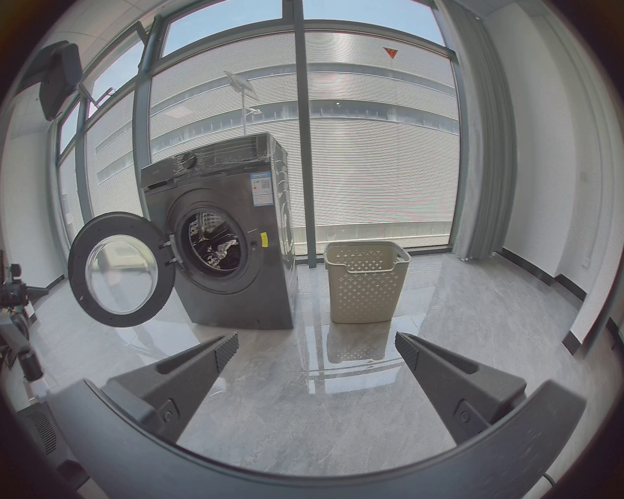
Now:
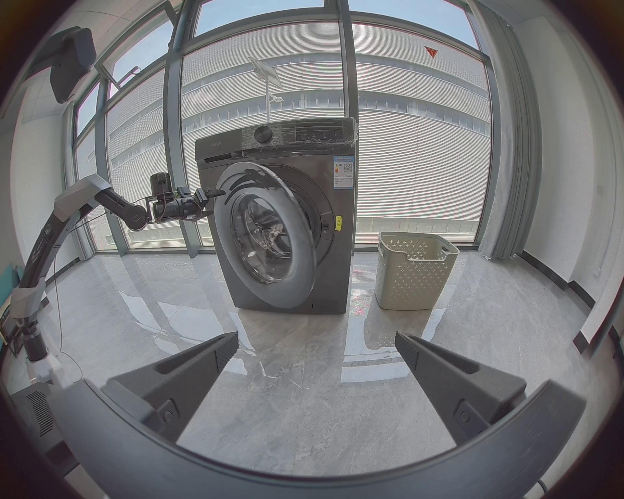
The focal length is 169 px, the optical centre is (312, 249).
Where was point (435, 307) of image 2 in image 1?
[395, 319]
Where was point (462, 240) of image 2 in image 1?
[436, 242]
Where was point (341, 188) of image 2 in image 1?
[261, 205]
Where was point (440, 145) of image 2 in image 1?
[401, 148]
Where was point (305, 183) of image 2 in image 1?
[229, 203]
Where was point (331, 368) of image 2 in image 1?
[269, 384]
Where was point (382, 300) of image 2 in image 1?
[332, 313]
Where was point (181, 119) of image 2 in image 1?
[151, 139]
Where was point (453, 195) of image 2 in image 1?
[420, 197]
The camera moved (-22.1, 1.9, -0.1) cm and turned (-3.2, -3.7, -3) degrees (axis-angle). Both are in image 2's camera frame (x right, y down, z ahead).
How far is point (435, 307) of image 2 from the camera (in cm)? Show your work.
Same point in image 1: (395, 319)
Lens distortion: too large to triangulate
Depth by eye: about 77.5 cm
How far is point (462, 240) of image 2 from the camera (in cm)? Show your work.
Same point in image 1: (436, 242)
Lens distortion: too large to triangulate
Depth by eye: about 139.9 cm
